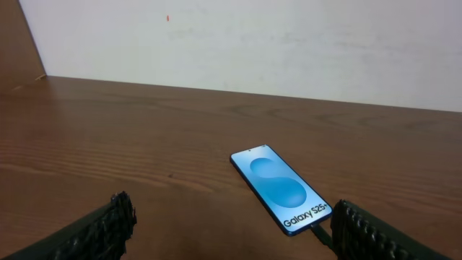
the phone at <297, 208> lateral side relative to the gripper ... right
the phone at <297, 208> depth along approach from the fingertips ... 15.2 centimeters
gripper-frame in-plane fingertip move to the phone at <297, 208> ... right: 8.2 centimeters, down: 14.7 centimeters
